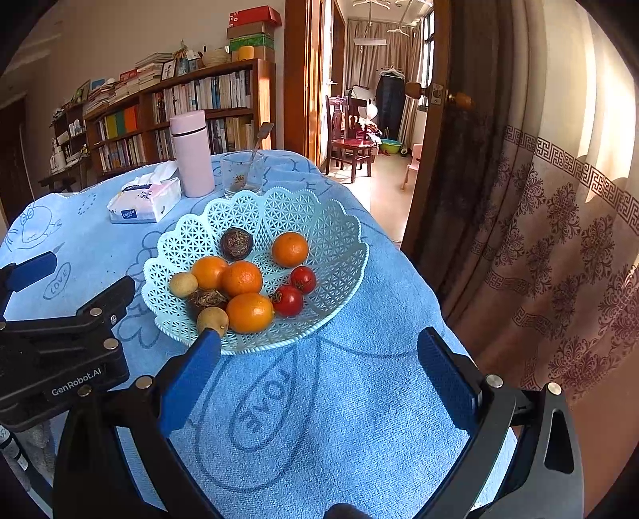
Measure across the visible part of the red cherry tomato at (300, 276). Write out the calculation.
Actual span ≈ 2.6 cm
Opposite edges: (292, 270), (314, 287)
Span in pixels = sqrt((314 - 292)^2 + (287 - 270)^2) = 28 px
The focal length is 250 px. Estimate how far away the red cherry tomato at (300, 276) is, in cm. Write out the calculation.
Distance from the camera = focal length * actual span / span in pixels = 250 * 2.6 / 28 = 23.2 cm
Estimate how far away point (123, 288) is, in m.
0.113
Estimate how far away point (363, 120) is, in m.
2.719
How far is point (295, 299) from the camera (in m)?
0.209
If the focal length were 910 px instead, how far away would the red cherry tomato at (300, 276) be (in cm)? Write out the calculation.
Distance from the camera = focal length * actual span / span in pixels = 910 * 2.6 / 28 = 84.5 cm
